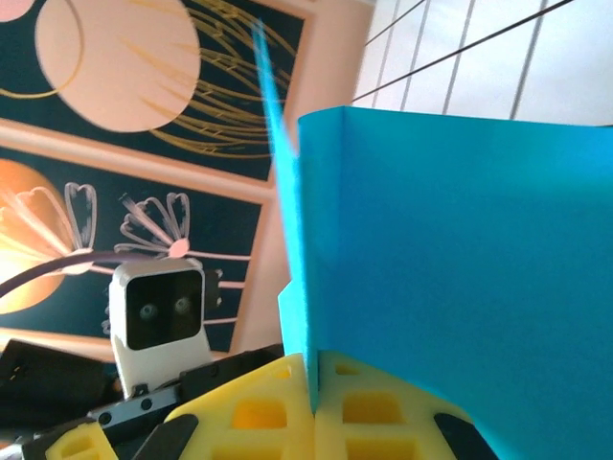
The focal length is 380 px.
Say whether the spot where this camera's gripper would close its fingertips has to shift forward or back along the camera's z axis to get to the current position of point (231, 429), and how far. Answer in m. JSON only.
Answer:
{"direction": "back", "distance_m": 0.033}

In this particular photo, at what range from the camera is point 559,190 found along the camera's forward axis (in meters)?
0.18

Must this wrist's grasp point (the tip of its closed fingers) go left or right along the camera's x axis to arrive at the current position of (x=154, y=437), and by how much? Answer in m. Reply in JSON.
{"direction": "left", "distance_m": 0.025}

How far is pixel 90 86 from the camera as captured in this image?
633 millimetres

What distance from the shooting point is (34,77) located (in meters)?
0.61

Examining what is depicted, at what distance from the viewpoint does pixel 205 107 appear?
2.221 feet

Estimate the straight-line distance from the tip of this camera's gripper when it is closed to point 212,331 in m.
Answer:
0.69

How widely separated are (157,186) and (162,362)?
1.730 ft

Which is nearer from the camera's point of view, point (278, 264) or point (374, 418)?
point (374, 418)

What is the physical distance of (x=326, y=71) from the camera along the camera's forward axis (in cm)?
70.8

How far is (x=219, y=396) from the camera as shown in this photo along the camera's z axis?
0.227 feet

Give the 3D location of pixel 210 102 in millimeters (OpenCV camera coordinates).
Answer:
(-172, -237, 677)

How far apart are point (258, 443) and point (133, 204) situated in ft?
2.26

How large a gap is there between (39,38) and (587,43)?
73.9 cm

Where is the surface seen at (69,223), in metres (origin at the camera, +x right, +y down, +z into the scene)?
(-0.411, -0.018, 0.651)

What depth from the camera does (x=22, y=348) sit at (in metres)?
0.22

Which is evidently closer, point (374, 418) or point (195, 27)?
point (374, 418)

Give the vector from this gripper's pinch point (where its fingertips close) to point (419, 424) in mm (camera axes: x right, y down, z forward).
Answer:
(16, -4, -33)

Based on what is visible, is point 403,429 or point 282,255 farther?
point 282,255

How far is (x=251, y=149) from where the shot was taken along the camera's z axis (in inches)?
27.67

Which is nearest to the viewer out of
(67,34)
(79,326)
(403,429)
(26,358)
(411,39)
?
(403,429)

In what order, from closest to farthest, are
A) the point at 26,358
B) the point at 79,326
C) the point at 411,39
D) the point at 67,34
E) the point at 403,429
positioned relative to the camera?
the point at 403,429, the point at 26,358, the point at 411,39, the point at 67,34, the point at 79,326

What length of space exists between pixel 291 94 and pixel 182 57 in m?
0.20

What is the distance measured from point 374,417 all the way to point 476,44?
39.9 centimetres

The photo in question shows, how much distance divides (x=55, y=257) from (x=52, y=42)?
355 mm

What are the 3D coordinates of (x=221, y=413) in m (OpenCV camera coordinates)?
(-0.014, 0.031, 0.065)

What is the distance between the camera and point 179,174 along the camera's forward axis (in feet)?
2.24
